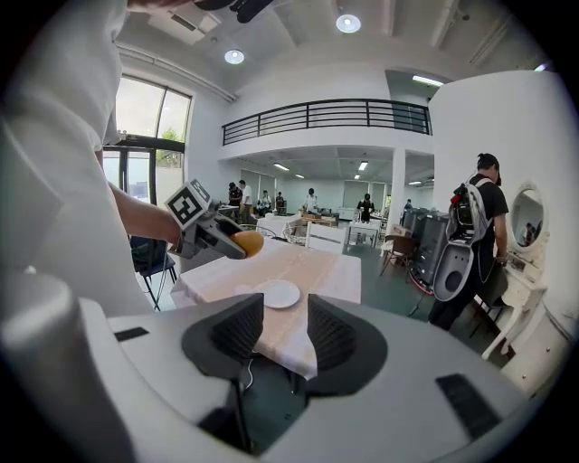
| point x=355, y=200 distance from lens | 5.86 metres |
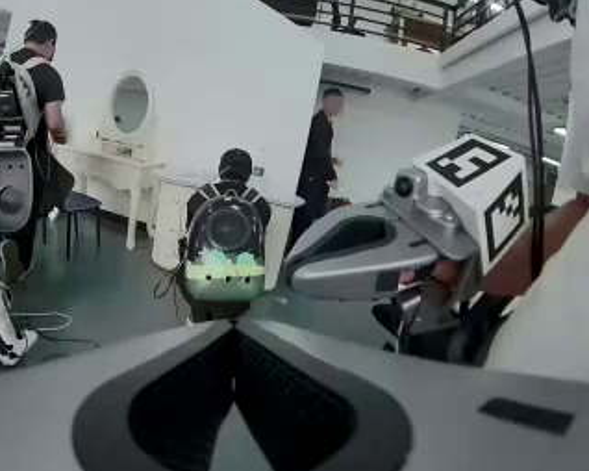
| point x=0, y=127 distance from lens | 0.90 metres |
